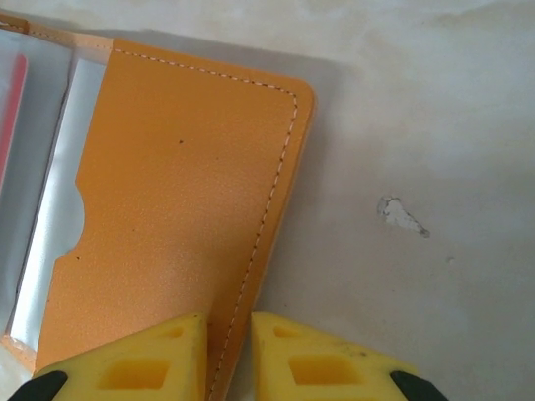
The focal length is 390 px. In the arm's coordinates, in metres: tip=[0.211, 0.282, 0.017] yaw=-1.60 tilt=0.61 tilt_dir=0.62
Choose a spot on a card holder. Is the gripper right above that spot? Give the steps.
Card holder: pixel (194, 142)
Where the gripper would land: (229, 330)
Offset right in the picture ≈ -0.007 m
Offset up in the picture ≈ 0.045 m
Picture right, in the arm's axes = (cos(yaw), sin(yaw)) = (cos(-1.60), sin(-1.60)) = (-0.029, -1.000)
Picture up, in the arm's axes = (-sin(yaw), cos(yaw)) = (1.000, -0.029)
Move = offset right × picture right + offset up × picture up = -0.007 × (-0.029, -1.000) + 0.045 × (1.000, -0.029) = (0.045, 0.006) m
New position = tip + move = (0.211, 0.282) + (0.045, 0.006) = (0.256, 0.288) m
Length of the move = √(0.045² + 0.006²) = 0.045 m
Lined up (within 0.02 m)? 0.045 ≥ 0.02, so no
